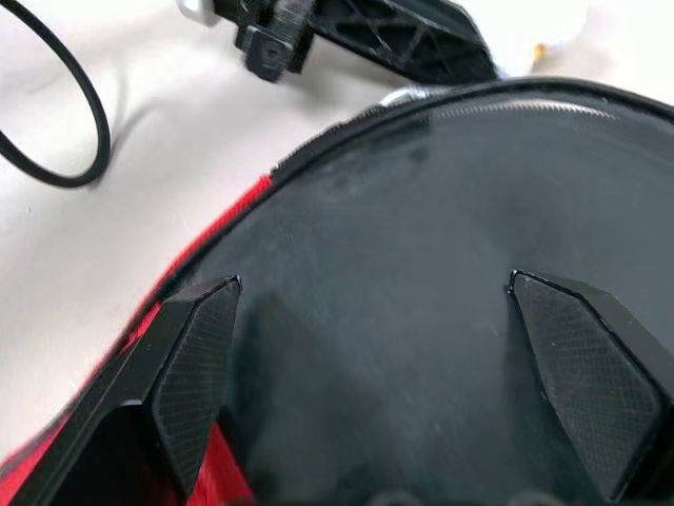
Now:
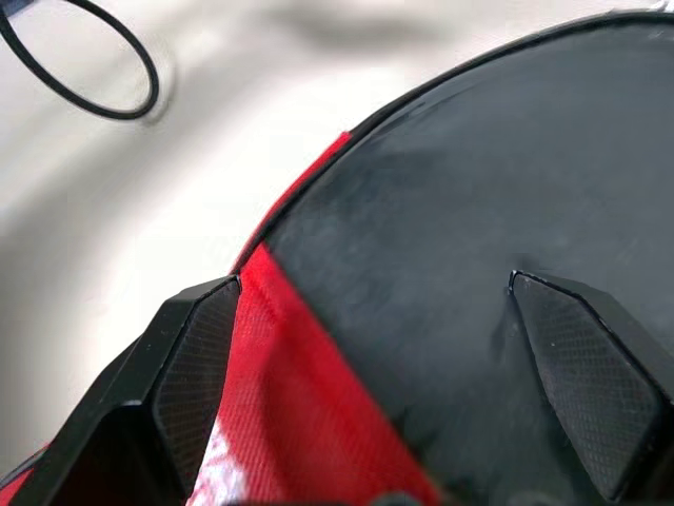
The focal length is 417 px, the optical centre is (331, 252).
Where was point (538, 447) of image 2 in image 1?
on the gripper
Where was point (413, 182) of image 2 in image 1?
[341, 234]
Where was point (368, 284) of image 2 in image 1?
[283, 352]
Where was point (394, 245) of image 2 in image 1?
[316, 306]
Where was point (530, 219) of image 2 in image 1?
[462, 285]
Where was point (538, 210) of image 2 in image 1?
[471, 275]
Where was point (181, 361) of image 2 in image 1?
on the gripper
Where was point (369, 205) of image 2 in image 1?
[291, 256]
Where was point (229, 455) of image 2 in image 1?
out of view
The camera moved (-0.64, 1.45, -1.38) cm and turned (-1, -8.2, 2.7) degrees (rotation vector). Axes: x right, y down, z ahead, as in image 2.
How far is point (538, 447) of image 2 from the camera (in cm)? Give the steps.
Match in image 1: it moves with the camera, so can't triangulate
Estimated depth ~ 9.0 cm
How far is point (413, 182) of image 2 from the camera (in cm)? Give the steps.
Match in image 1: (341, 234)
Lens distortion: small
With the camera's turn undone = (341, 234) rotated by (1, 8.2, -2.7) degrees = (400, 225)
Parallax in y = 225 - 182 = 43 px
Pixels from centre = 225 - 252 = -27 px
Depth = (focal length * move down - pixels from centre * move ahead) / parallax = (417 * 1.45 - (-27) * (-1.38)) / 43 = (604.65 - 37.26) / 43 = 567.39 / 43 = 13.2 cm
